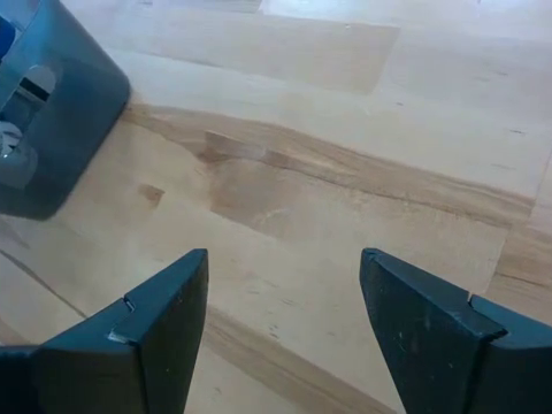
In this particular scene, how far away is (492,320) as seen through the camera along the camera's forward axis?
0.067 metres

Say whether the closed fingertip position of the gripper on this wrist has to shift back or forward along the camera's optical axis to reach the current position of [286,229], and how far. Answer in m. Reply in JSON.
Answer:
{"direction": "forward", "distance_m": 0.080}

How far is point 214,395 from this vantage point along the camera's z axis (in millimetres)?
175

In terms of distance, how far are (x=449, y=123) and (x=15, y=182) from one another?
24.0 cm

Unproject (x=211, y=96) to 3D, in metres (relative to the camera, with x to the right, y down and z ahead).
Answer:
(-0.042, -0.071, 0.237)

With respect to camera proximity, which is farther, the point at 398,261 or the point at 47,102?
the point at 47,102

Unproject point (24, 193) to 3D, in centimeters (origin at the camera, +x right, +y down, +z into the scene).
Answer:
(-15.6, -0.8, 22.3)

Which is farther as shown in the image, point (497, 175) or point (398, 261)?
point (497, 175)

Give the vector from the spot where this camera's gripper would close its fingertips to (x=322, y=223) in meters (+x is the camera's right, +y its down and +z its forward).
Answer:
(0.017, -0.010, 0.075)

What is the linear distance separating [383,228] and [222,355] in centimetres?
9.8

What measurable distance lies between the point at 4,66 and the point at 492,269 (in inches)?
9.81

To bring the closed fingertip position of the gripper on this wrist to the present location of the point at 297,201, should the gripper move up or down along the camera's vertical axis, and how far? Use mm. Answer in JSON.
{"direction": "up", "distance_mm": 21}

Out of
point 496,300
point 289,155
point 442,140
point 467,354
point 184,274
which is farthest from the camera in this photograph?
point 289,155

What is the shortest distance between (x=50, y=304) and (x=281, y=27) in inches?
8.95

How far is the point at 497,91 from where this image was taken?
17.5 cm

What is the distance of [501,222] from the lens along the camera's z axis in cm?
15.7

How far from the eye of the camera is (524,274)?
0.149 metres

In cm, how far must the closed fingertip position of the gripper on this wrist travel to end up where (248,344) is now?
8.4

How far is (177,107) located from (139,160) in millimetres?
43

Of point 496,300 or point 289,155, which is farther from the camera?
point 289,155

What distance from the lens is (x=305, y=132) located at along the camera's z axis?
0.204 m

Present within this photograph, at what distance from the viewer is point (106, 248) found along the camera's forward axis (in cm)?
22.6

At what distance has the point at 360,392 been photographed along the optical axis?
0.155 m

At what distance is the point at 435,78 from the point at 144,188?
17.5 cm

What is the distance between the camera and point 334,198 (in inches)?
7.33

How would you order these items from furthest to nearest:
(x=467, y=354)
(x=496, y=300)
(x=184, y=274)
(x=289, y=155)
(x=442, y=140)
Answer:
(x=289, y=155), (x=442, y=140), (x=496, y=300), (x=184, y=274), (x=467, y=354)

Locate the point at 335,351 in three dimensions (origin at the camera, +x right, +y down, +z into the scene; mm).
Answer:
(25, 63, 163)
